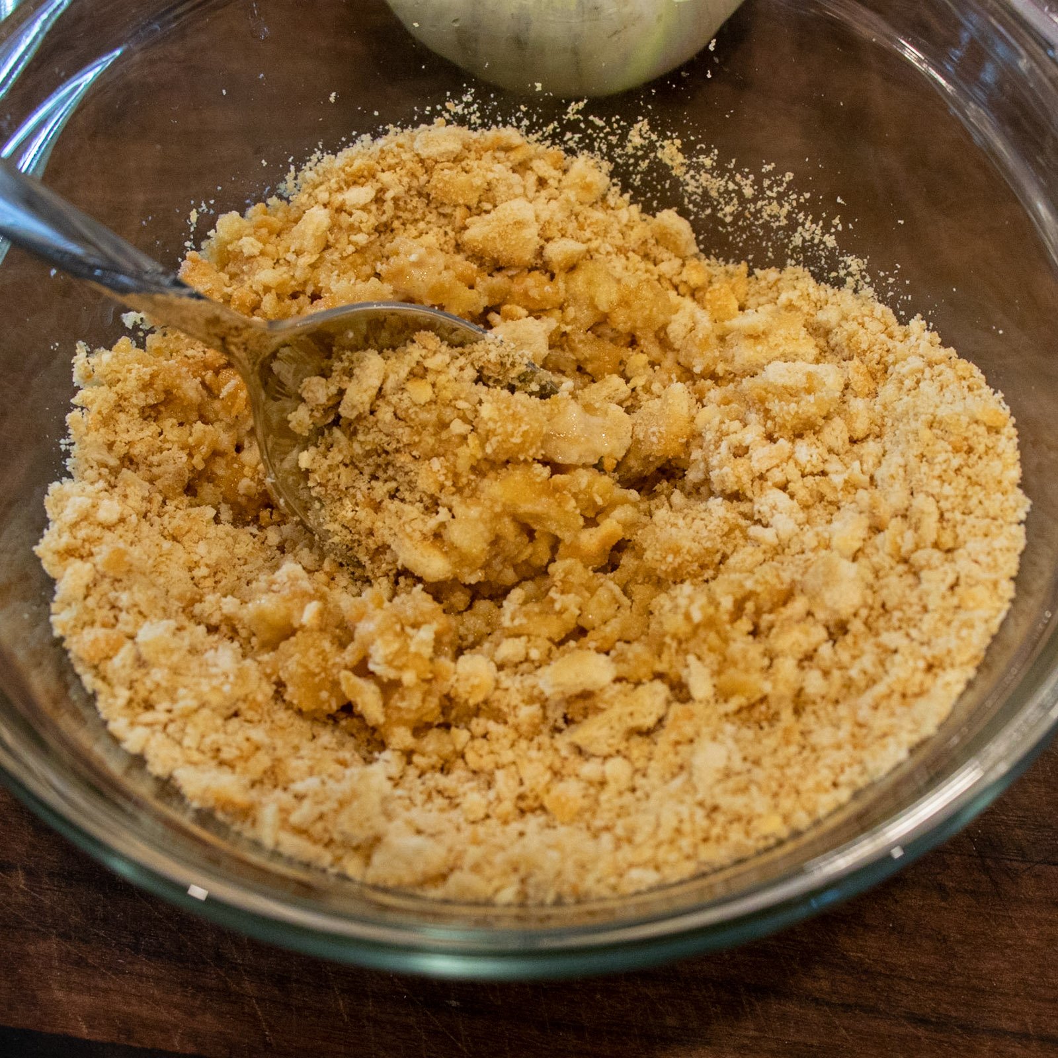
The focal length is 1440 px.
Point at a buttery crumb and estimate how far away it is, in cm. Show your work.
Location: (534, 537)
Edges: (45, 537), (1023, 544)
Size in the image = √((1023 − 45)² + (544 − 537)²) = 978 px
Real size ≈ 15.0 cm
Depth = focal length × real size / size in the image = 1440 × 15.0 / 978 = 22.1 cm
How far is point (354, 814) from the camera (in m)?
0.195
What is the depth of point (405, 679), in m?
0.206
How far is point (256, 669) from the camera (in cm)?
21.1
